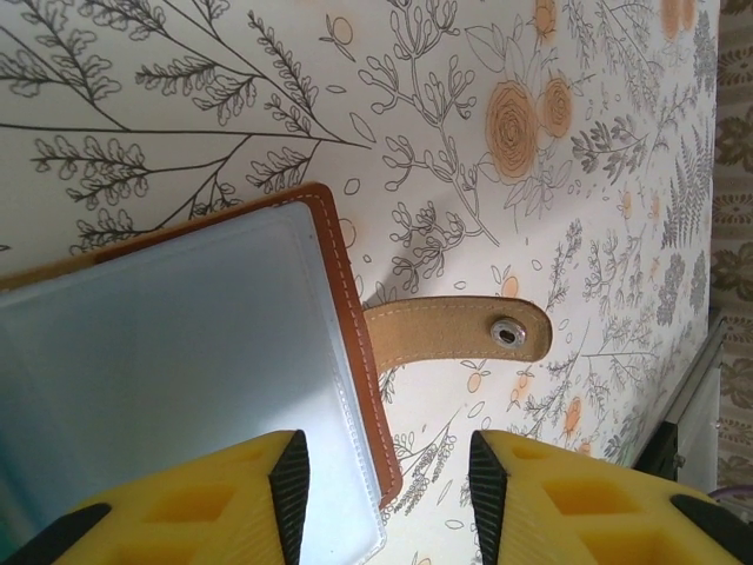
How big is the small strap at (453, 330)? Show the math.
Real size ≈ 5.1 cm
Opposite edges: (370, 336), (549, 324)
Apparent size = √((549 - 370)² + (336 - 324)²) = 179 px
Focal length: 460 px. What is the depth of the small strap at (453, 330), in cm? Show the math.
Depth = focal length · real size / apparent size = 460 · 5.1 / 179 = 13.1 cm
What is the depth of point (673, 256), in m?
0.36
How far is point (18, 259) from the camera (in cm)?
8.1
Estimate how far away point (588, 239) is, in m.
0.25
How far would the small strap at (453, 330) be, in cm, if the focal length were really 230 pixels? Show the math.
Depth = focal length · real size / apparent size = 230 · 5.1 / 179 = 6.6 cm
